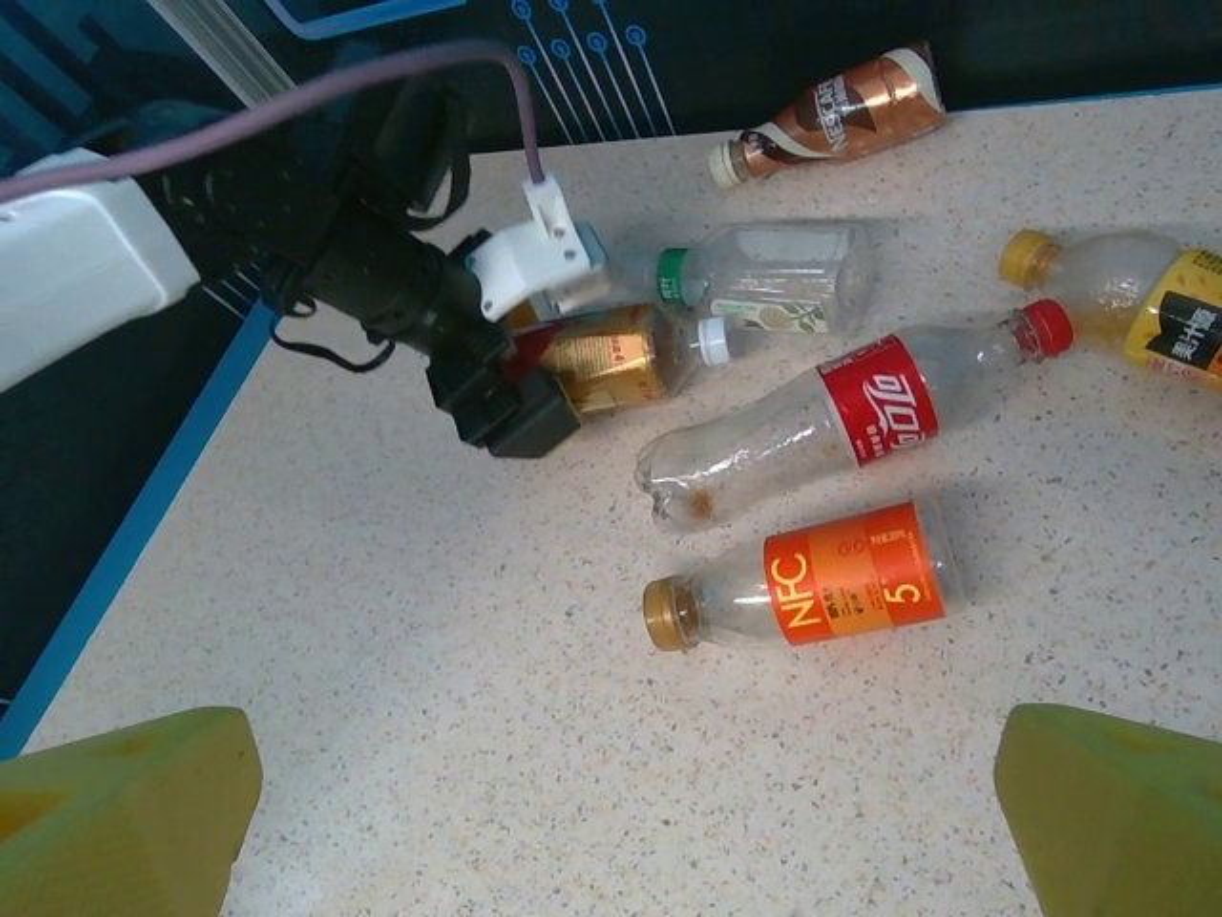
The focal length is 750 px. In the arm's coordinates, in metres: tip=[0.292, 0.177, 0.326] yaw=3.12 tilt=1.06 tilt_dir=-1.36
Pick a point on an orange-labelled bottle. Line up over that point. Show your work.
Orange-labelled bottle: at (820, 577)
Spot straight below the gripper: (891, 876)
Error right in the image ≈ -0.004 m
Error up in the image ≈ 0.124 m
Image right, in the arm's axes = (cos(yaw), sin(yaw)) = (cos(3.12), sin(3.12)) = (-1.000, 0.022)
Image up, in the arm's axes = (-sin(yaw), cos(yaw)) = (-0.022, -1.000)
Move = error right × image right + error up × image up = -0.004 × (-1.000, 0.022) + 0.124 × (-0.022, -1.000) = (0.001, -0.124) m
New position = tip + move = (0.292, 0.177) + (0.001, -0.124) = (0.293, 0.053) m
Distance to move = √(0.001² + (-0.124)²) = 0.124 m
Lined up already (within 0.02 m)? 0.124 ≥ 0.02, so no
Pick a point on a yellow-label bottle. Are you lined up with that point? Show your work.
Yellow-label bottle: at (1146, 308)
Spot straight below the gripper: (891, 876)
Error right in the image ≈ 0.169 m
Error up in the image ≈ 0.234 m
Image right, in the arm's axes = (cos(yaw), sin(yaw)) = (cos(3.12), sin(3.12)) = (-1.000, 0.022)
Image up, in the arm's axes = (-sin(yaw), cos(yaw)) = (-0.022, -1.000)
Move = error right × image right + error up × image up = 0.169 × (-1.000, 0.022) + 0.234 × (-0.022, -1.000) = (-0.174, -0.230) m
New position = tip + move = (0.292, 0.177) + (-0.174, -0.230) = (0.118, -0.053) m
Distance to move = √((-0.174)² + (-0.230)²) = 0.288 m
Lined up (within 0.02 m)? 0.288 ≥ 0.02, so no
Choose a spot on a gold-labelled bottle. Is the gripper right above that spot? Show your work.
Gold-labelled bottle: at (608, 360)
Spot straight below the gripper: (891, 876)
Error right in the image ≈ -0.112 m
Error up in the image ≈ 0.290 m
Image right, in the arm's axes = (cos(yaw), sin(yaw)) = (cos(3.12), sin(3.12)) = (-1.000, 0.022)
Image up, in the arm's axes = (-sin(yaw), cos(yaw)) = (-0.022, -1.000)
Move = error right × image right + error up × image up = -0.112 × (-1.000, 0.022) + 0.290 × (-0.022, -1.000) = (0.106, -0.292) m
New position = tip + move = (0.292, 0.177) + (0.106, -0.292) = (0.398, -0.115) m
Distance to move = √(0.106² + (-0.292)²) = 0.311 m
Lined up (within 0.02 m)? 0.311 ≥ 0.02, so no
